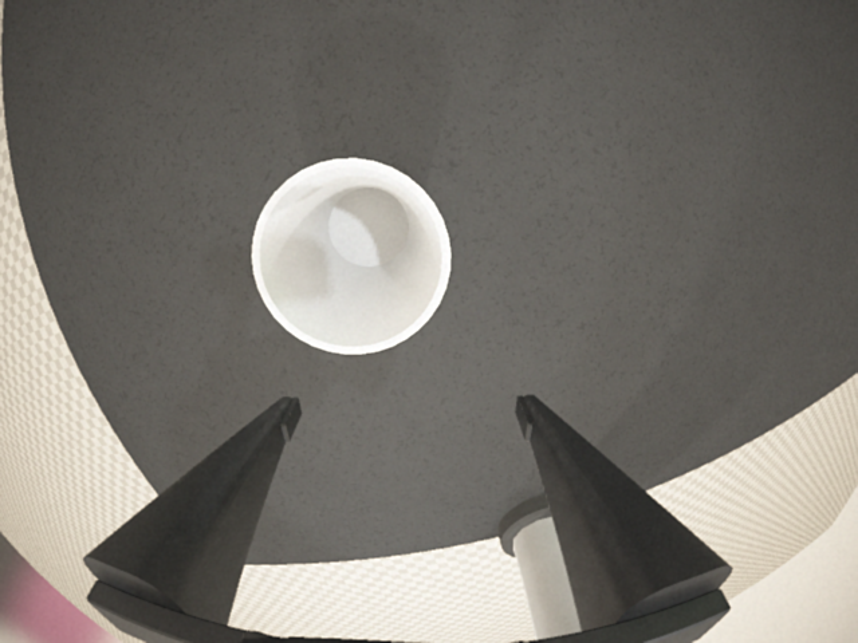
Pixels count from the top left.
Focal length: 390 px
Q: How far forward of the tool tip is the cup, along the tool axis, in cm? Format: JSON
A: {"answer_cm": 12.7}
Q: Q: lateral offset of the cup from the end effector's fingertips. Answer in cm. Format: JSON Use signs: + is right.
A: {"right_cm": -3.8}
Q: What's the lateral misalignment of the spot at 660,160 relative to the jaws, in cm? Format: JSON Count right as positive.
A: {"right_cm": 17.1}
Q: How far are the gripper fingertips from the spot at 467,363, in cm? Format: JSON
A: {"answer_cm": 15.2}
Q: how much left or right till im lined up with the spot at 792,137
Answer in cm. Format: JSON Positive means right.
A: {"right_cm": 33.9}
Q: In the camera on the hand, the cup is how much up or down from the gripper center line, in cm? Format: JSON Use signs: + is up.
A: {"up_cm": 2.1}
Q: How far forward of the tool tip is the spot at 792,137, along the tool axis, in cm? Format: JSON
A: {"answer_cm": 14.8}
